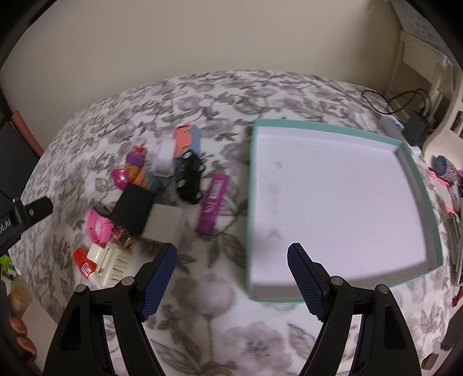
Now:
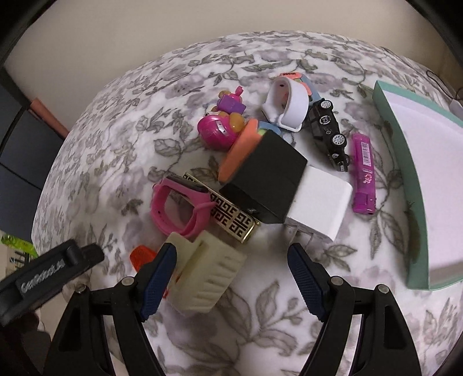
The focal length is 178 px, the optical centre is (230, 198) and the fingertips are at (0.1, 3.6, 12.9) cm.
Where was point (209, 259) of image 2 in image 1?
[113, 257]
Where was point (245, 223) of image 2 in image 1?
[126, 236]
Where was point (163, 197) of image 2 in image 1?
[93, 219]
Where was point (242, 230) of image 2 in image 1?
[124, 240]
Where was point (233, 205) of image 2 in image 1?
[121, 225]
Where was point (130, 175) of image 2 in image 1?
[79, 203]
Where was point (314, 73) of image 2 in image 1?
[214, 118]
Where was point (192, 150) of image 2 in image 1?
[113, 189]
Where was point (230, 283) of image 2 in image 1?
[125, 271]
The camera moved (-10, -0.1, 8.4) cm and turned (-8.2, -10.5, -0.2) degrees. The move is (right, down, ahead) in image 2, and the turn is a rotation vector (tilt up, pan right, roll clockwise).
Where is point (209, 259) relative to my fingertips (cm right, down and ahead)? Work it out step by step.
Same point in image 1: (113, 257)
Lens distortion: too large to triangulate
Depth ≈ 10.5 cm
Right of the camera ≈ -1.3 cm
Down from the camera ≈ 3.8 cm
From the fingertips = (right, down, depth) - fingertips = (-1.3, 3.8, 10.5) - (0.1, 3.6, 12.9) = (-1.4, 0.2, -2.4) cm
Is that point where the fingertips would close? yes
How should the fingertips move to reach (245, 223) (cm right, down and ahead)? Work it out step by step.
Same point in image 1: (126, 236)
Lens distortion: too large to triangulate
Depth ≈ 12.4 cm
Right of the camera = (x - centre x) · depth / focal length = (245 - 230) · 12.4 / 178 = 1.0 cm
Down from the camera = (y - centre y) · depth / focal length = (223 - 198) · 12.4 / 178 = 1.7 cm
From the fingertips = (right, down, depth) - fingertips = (1.0, 1.7, 12.4) - (0.1, 3.6, 12.9) = (0.9, -1.9, -0.5) cm
Is that point where the fingertips would close? no
